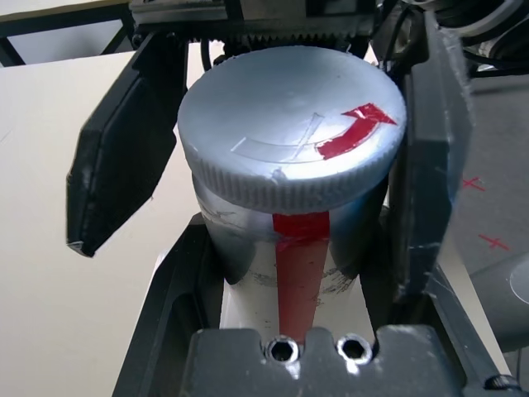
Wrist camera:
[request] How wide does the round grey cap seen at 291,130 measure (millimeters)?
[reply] 49 millimeters
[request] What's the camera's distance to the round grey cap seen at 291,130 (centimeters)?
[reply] 6.8 centimeters
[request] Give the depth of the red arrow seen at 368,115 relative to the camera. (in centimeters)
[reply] 7.0 centimeters
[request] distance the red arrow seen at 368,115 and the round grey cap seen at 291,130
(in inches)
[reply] 0.7 inches
